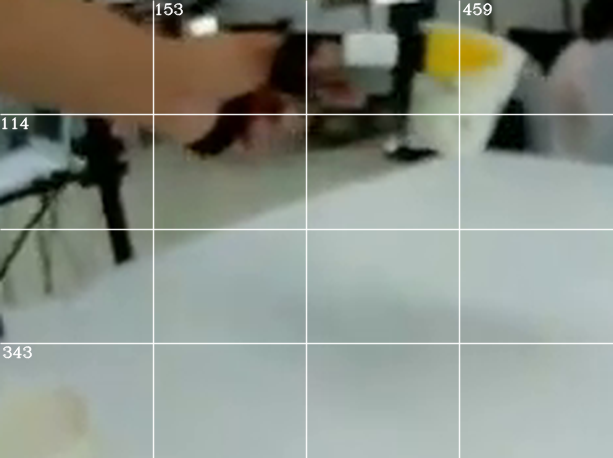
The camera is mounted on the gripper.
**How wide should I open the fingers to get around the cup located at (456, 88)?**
6.4 centimetres.

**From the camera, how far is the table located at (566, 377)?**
40.0 centimetres.

